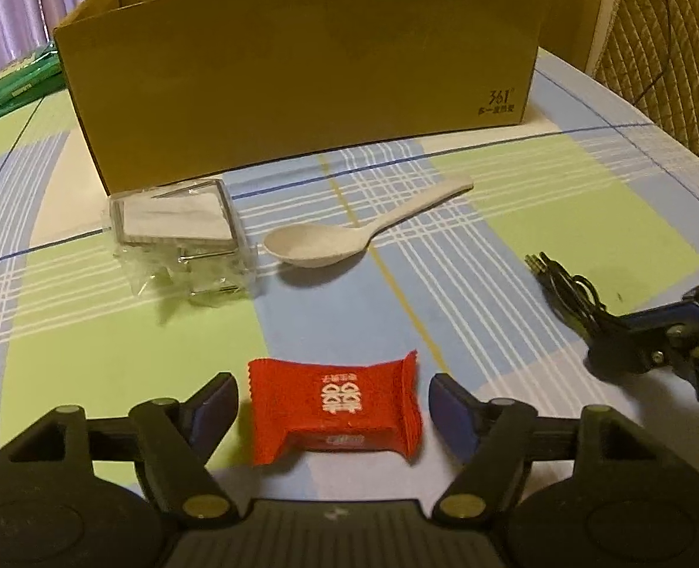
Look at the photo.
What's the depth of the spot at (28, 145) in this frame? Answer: 325mm
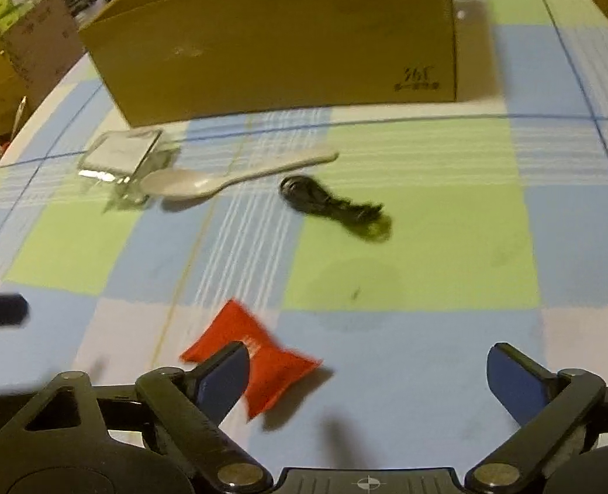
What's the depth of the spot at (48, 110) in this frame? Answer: 551mm
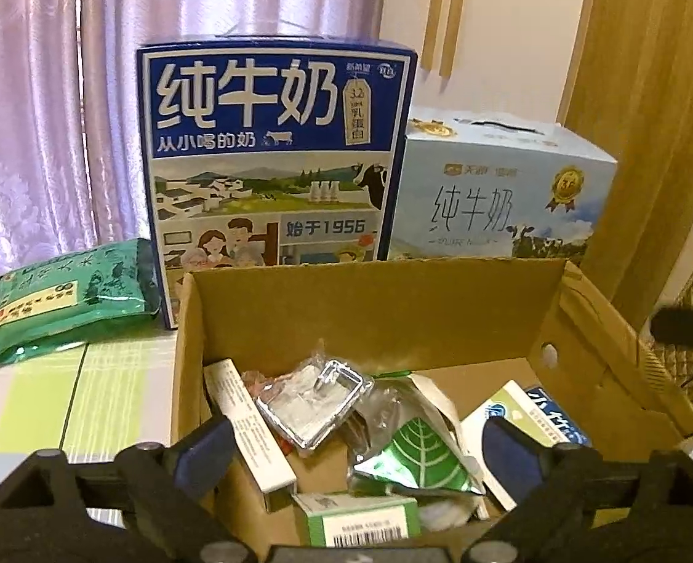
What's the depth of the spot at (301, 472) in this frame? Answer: 331mm
